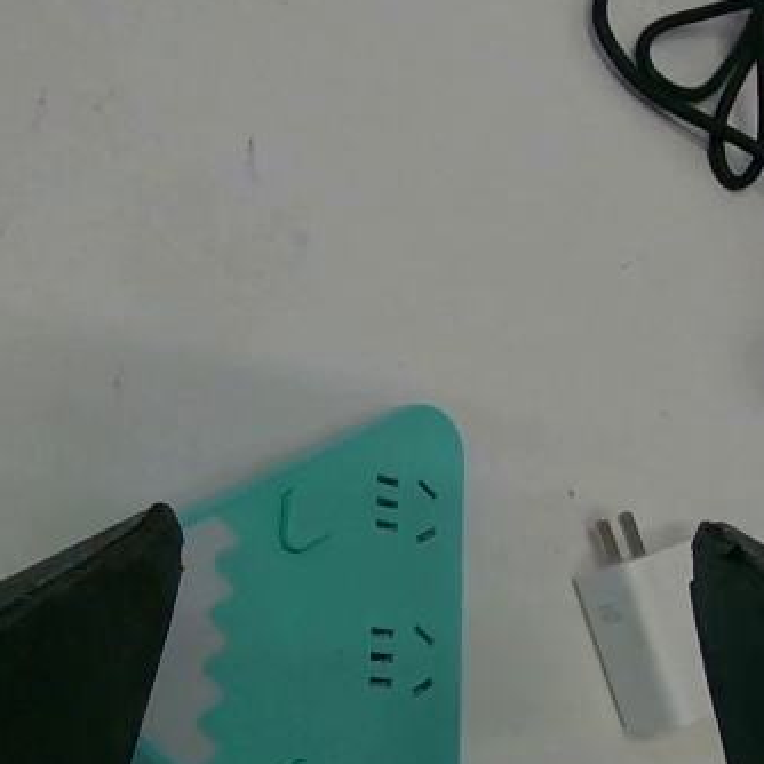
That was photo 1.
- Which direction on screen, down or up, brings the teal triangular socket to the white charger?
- Up.
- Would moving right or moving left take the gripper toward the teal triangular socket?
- Left.
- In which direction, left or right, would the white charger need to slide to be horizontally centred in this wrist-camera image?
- Left.
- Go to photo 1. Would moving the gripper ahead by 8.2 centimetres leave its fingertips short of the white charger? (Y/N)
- N.
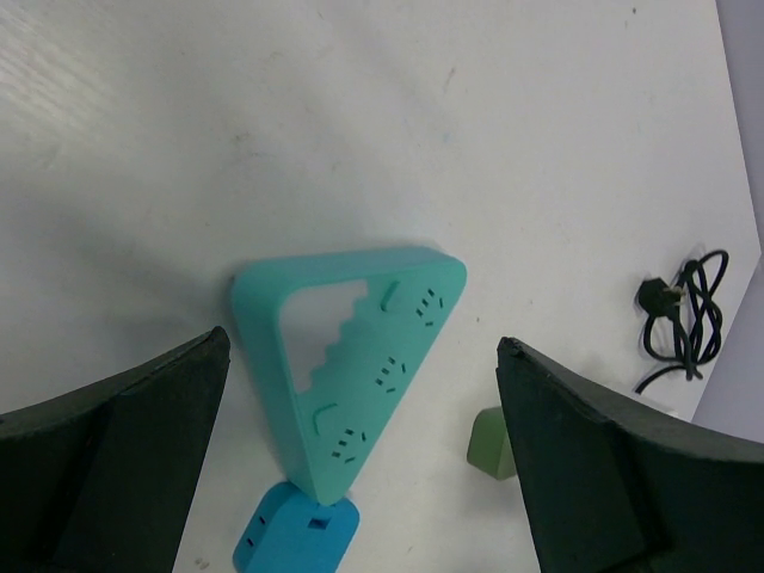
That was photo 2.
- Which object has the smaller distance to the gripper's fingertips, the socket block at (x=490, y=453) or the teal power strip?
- The teal power strip.
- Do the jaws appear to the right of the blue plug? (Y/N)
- Y.
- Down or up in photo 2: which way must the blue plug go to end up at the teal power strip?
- Up.
